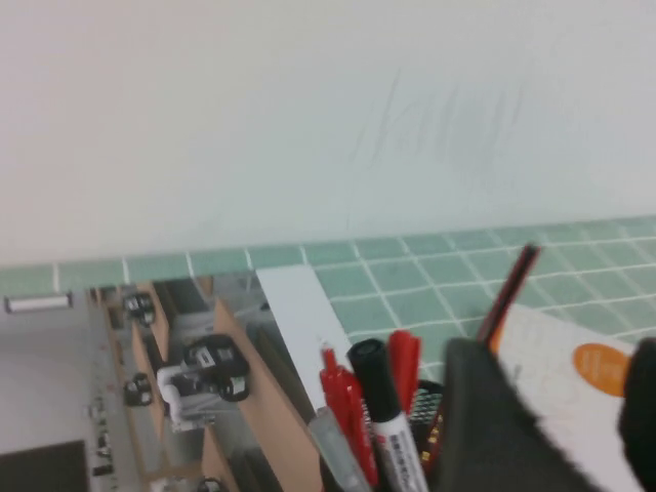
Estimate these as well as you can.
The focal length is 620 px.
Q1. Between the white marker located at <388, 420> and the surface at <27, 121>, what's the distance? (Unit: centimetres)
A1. 30.0

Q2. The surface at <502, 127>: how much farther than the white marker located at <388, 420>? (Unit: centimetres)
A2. 27.0

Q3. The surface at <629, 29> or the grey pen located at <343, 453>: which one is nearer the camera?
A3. grey pen located at <343, 453>

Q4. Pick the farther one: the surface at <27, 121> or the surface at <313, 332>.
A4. surface at <313, 332>

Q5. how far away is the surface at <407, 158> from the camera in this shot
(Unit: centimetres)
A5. 51.3

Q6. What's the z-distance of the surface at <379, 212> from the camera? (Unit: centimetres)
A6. 54.3

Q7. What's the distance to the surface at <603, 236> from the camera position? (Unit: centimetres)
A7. 63.1

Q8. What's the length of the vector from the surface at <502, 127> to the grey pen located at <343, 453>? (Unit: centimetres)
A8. 36.7

